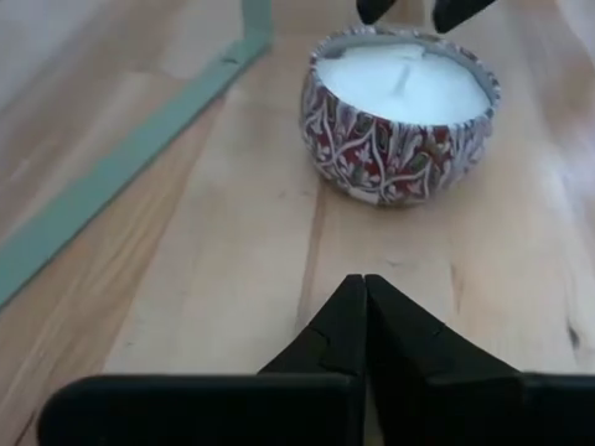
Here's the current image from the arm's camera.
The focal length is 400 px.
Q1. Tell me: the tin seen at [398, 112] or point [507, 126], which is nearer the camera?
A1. tin seen at [398, 112]

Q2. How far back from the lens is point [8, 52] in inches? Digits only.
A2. 8.3

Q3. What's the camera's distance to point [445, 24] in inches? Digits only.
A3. 6.3

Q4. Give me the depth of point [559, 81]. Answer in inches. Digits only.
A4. 8.4

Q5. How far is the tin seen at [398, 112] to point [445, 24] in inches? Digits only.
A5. 2.6

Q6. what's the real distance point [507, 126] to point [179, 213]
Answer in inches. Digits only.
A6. 6.0

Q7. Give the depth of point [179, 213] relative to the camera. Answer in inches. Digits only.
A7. 5.7

